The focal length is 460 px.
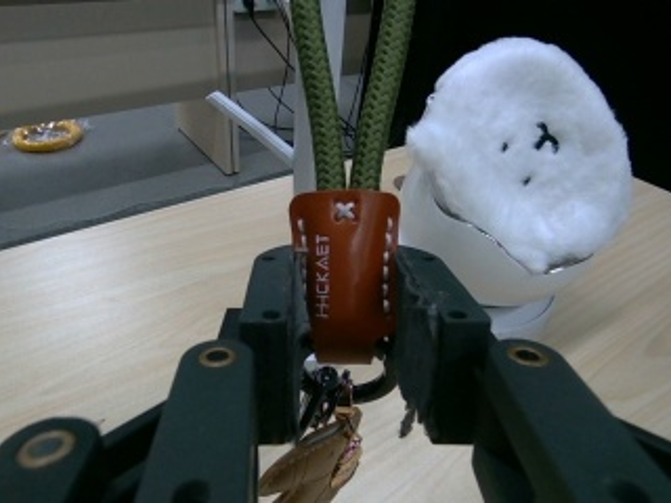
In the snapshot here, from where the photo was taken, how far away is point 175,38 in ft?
4.419

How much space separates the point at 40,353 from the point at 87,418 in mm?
63

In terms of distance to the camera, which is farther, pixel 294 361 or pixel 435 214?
pixel 435 214

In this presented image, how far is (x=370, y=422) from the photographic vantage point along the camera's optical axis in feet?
0.881

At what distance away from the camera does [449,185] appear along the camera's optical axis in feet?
0.909

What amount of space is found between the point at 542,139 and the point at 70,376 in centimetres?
33.3

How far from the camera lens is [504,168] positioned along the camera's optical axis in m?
0.291

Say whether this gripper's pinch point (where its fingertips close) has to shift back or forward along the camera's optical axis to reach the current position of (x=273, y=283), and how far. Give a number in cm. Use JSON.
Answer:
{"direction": "back", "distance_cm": 2.7}

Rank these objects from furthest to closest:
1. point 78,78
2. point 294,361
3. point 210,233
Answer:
point 78,78, point 210,233, point 294,361

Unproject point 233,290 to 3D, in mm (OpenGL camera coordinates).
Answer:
(-79, -30, -347)

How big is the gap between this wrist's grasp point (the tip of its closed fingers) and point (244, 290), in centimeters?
24.7

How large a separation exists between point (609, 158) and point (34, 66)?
1403 millimetres

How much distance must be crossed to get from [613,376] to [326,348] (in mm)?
294

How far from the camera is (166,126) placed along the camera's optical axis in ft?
6.743

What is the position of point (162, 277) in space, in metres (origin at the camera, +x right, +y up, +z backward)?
(-0.137, -0.021, -0.351)

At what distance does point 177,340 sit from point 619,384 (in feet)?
0.970

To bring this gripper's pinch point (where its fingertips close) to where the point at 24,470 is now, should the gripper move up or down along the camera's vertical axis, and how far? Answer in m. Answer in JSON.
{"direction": "down", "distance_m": 0.018}

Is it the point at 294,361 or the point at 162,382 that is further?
the point at 162,382

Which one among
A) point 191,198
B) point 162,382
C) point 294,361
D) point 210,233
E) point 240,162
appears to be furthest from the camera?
point 240,162

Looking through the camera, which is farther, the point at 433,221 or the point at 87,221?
the point at 87,221

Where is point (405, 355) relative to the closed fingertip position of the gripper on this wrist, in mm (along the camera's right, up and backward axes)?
(11, -13, 23)

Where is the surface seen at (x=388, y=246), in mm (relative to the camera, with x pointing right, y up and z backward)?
(12, 1, -101)

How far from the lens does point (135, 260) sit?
14.37 inches

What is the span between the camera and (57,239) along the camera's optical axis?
0.377 meters

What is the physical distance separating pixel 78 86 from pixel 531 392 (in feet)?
4.968

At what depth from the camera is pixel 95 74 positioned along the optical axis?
4.186ft

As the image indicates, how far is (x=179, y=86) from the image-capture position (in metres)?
1.433
